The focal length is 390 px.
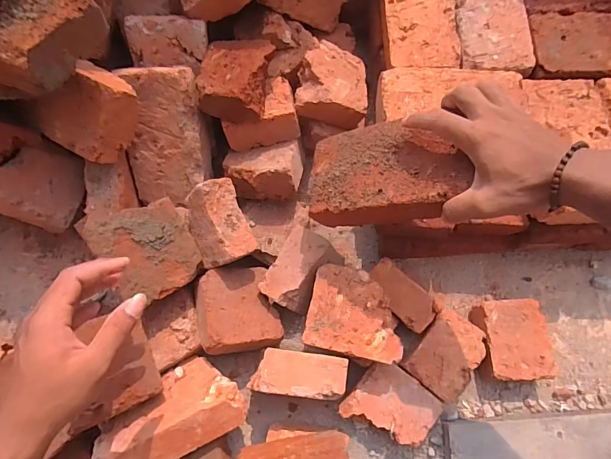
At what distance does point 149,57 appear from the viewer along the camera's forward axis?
53.6 cm

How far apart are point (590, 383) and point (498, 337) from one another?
160 mm

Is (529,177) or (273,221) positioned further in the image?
(273,221)

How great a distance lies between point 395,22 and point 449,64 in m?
0.101

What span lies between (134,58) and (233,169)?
0.195 m

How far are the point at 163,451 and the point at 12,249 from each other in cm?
39.3

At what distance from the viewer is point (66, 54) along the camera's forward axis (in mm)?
379

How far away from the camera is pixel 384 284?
0.521m

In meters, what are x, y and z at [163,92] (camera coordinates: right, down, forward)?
(-0.180, -0.175, 0.511)

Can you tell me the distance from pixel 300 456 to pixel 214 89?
0.425 m

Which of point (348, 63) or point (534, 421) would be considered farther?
point (348, 63)

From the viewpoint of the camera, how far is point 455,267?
0.598 meters

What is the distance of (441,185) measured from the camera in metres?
0.369

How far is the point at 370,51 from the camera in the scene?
66.7cm

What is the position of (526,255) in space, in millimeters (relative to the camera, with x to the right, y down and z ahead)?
(339, 40, 588)

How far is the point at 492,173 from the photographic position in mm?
328

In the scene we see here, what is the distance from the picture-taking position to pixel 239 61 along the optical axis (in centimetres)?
52.1

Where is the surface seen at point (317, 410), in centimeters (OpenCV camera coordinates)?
(1.7, 24.0, 52.2)

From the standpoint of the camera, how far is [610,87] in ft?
1.688

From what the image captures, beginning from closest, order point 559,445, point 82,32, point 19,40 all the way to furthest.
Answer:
point 19,40
point 82,32
point 559,445

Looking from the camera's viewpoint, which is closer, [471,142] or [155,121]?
[471,142]

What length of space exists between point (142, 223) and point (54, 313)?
0.600 ft

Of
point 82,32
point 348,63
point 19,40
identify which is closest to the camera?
point 19,40
